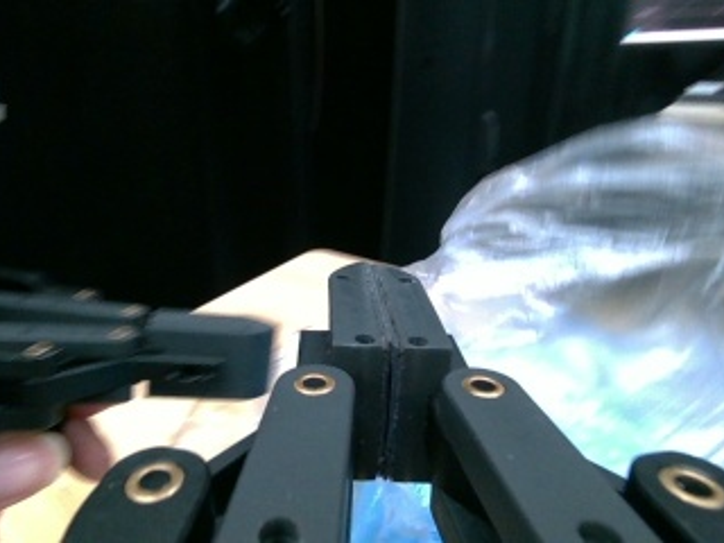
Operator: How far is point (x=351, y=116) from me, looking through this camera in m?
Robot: 1.55 metres.
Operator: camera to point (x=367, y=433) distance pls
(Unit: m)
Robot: Point (x=367, y=433) sits about 0.08 metres away.
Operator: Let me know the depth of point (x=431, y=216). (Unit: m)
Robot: I'd estimate 1.66 metres.
